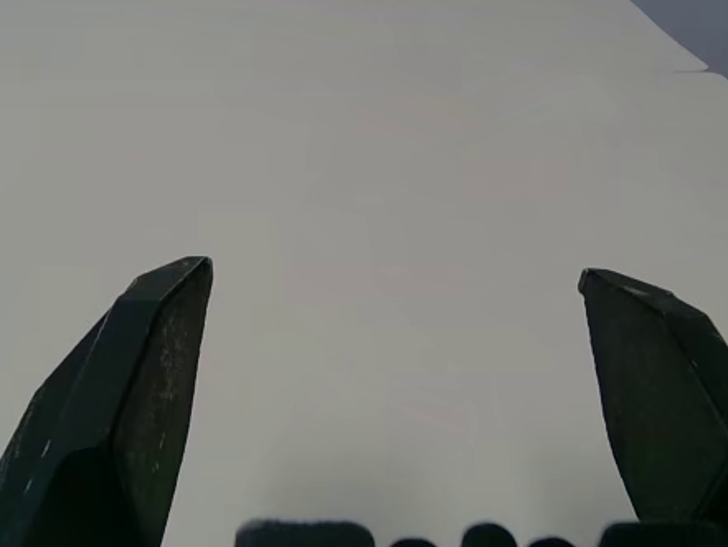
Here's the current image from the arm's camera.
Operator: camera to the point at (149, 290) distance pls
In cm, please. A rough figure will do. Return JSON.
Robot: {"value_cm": 10}
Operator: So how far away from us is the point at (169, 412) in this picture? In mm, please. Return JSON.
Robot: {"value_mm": 102}
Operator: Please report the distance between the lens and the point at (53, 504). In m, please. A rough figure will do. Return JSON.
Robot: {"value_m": 0.07}
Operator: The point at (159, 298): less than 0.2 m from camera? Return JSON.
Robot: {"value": true}
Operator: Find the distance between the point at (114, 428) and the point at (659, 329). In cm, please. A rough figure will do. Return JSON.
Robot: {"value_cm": 8}
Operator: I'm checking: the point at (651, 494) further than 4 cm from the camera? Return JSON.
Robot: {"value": true}
